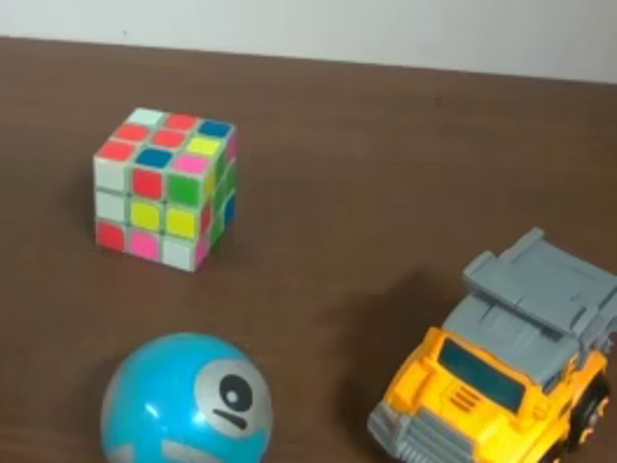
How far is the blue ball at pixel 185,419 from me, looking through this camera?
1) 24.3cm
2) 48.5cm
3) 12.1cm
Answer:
1
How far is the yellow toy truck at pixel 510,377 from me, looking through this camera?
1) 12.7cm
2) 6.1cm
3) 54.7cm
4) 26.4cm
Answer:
4
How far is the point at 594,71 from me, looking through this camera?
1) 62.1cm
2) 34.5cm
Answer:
1
